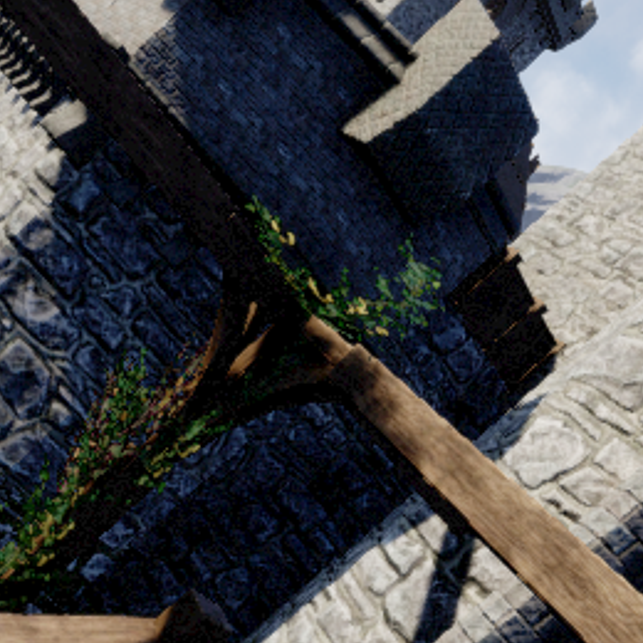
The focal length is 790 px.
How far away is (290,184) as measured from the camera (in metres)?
9.94

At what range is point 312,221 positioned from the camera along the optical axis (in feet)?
32.3

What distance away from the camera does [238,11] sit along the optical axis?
1031cm

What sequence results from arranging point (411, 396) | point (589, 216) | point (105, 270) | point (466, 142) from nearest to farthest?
1. point (411, 396)
2. point (466, 142)
3. point (105, 270)
4. point (589, 216)

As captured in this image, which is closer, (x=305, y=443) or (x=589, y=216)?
(x=305, y=443)

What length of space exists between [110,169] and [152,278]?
1.55 m

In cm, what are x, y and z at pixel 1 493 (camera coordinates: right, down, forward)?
(-428, 229, 1000)

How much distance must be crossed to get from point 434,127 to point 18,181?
5760 millimetres

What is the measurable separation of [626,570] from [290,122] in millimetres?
6304

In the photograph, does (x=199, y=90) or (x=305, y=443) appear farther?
(x=305, y=443)

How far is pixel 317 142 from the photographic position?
1001 centimetres

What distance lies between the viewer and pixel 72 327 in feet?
33.7

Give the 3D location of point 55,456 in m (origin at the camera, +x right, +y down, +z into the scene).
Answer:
(-3.55, 1.80, 10.10)

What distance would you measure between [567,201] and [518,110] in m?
7.10

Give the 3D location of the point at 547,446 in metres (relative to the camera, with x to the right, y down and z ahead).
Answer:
(2.44, 1.41, 8.76)

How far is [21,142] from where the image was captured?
12.3 meters

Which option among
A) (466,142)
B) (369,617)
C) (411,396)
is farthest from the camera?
(466,142)

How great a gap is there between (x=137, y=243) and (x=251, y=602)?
5.67 meters

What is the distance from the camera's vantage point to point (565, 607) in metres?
3.72

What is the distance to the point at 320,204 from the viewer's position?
989 cm

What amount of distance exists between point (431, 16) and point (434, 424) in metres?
53.9

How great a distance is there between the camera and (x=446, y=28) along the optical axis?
10100 millimetres

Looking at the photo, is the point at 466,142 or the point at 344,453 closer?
the point at 466,142
